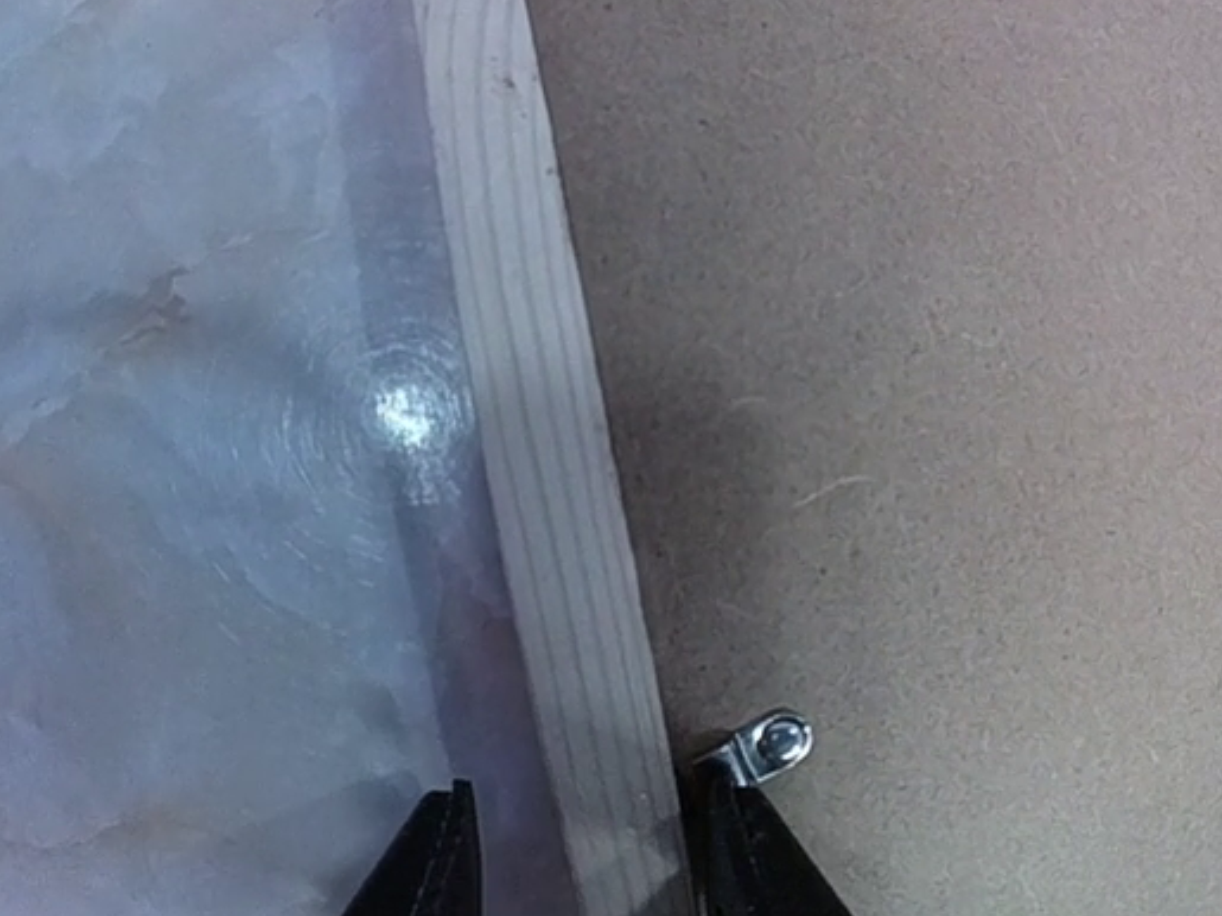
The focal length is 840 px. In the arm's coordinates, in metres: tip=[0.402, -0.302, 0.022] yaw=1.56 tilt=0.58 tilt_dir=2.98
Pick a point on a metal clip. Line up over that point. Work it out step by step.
Metal clip: at (769, 743)
Spot straight below the gripper: (585, 803)
Gap right in the picture ≈ 0.026 m
Gap up in the picture ≈ 0.006 m
Picture right, in the arm's axes = (cos(yaw), sin(yaw)) = (cos(1.56), sin(1.56)) = (0.011, 1.000)
Picture up, in the arm's axes = (-sin(yaw), cos(yaw)) = (-1.000, 0.011)
Move = gap right * picture right + gap up * picture up = 0.026 * (0.011, 1.000) + 0.006 * (-1.000, 0.011) = (-0.006, 0.026) m
Target = tip + move = (0.402, -0.302) + (-0.006, 0.026) = (0.396, -0.276) m
Distance to move = sqrt((-0.006)^2 + 0.026^2) = 0.027 m
Lined up to begin with (within 0.02 m)? 0.027 >= 0.02, so no
